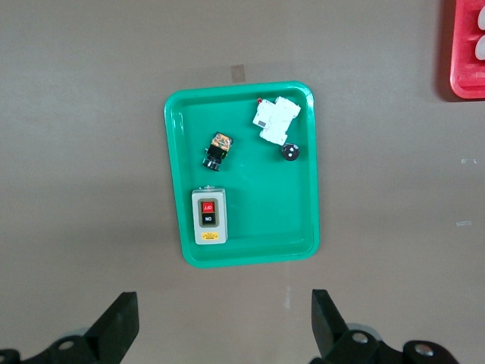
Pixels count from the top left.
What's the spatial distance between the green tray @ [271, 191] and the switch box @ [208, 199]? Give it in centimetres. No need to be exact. Just about 13 centimetres.
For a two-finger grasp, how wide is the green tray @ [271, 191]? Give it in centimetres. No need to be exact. 26 centimetres, roughly.
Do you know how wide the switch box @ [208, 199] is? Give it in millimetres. Somewhere near 57 millimetres.
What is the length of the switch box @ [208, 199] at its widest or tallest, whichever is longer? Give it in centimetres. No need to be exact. 10 centimetres, roughly.
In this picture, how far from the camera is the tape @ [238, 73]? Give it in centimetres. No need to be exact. That's 53 centimetres.
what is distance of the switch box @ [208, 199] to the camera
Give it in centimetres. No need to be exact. It's about 51 centimetres away.
